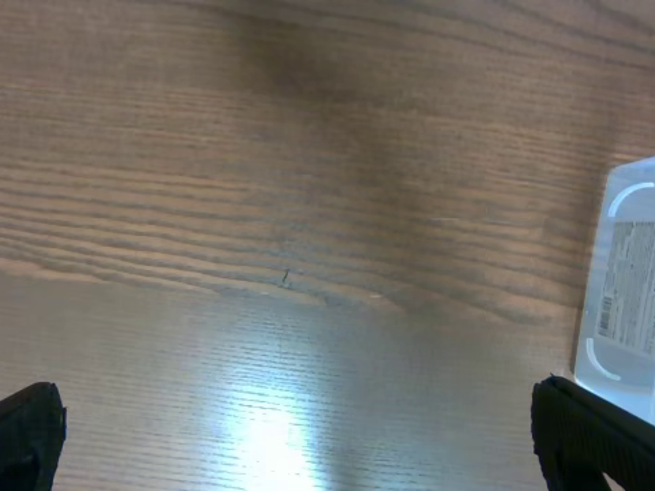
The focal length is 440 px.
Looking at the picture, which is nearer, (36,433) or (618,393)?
(36,433)

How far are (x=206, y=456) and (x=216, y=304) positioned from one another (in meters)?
0.11

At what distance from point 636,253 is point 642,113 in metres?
0.12

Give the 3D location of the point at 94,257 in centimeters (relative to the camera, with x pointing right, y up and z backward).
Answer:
(-16.4, -0.8, -30.6)

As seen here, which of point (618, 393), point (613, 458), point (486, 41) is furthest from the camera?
point (486, 41)

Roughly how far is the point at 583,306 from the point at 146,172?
331mm

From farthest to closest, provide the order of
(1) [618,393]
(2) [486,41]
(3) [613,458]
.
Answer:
1. (2) [486,41]
2. (1) [618,393]
3. (3) [613,458]

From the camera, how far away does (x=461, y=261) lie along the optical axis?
0.33 m

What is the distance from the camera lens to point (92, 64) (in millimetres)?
300

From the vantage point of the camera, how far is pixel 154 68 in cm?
30.3

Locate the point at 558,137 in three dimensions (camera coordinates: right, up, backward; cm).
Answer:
(16.8, 7.9, -32.6)

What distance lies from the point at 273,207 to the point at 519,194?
178mm

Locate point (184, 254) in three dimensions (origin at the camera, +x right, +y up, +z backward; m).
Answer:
(-0.101, -0.006, -0.310)

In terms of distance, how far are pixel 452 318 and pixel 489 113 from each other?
15.0 centimetres

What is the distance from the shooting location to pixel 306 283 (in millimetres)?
317

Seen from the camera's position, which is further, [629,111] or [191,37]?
[629,111]

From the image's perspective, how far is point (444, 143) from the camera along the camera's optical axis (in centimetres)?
32.0

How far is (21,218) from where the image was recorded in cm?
30.1

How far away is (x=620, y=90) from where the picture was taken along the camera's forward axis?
0.33 metres

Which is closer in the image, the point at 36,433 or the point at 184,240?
the point at 36,433

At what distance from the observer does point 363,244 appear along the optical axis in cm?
31.9

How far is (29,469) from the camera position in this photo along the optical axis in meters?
0.08

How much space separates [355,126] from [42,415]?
0.891 feet
